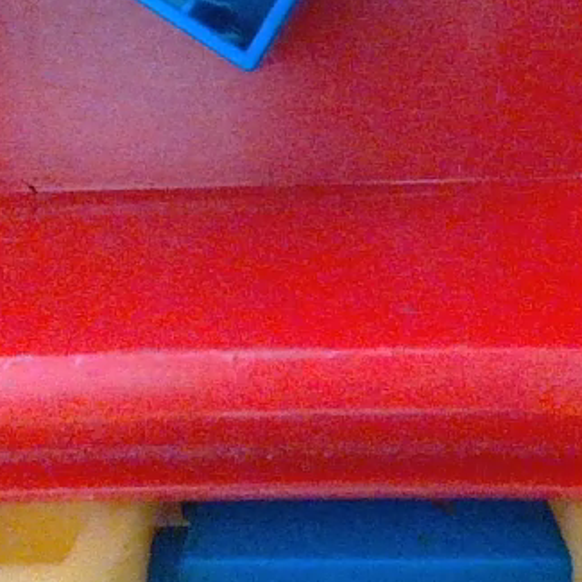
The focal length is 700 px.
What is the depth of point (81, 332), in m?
0.05
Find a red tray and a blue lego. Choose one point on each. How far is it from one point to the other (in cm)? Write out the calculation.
Red tray: pixel (548, 196), depth ≈ 8.3 cm
Blue lego: pixel (337, 577), depth ≈ 5.9 cm
Offset in the image plane ≈ 4.1 cm
Depth offset = 8.3 - 5.9 = 2.4 cm
Total distance = sqrt(offset in the image plane^2 + depth offset^2) = sqrt(4.1^2 + 2.4^2) = 4.8 cm
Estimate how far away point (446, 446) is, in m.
0.05
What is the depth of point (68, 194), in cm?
8.8
